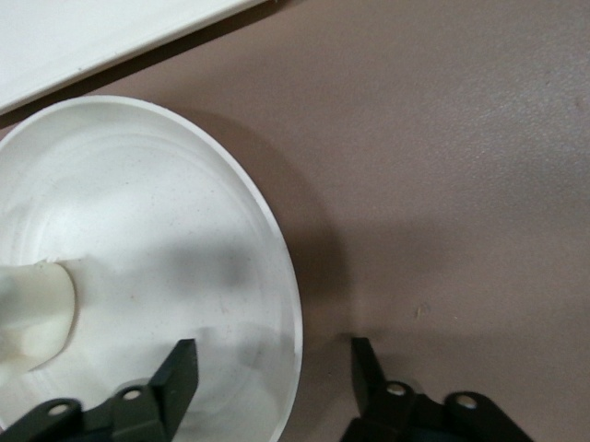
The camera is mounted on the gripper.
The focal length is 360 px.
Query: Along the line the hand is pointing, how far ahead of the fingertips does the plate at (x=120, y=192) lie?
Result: 30 mm.
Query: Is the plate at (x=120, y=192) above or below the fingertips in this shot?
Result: Above.
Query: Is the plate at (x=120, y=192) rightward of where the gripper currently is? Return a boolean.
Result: False
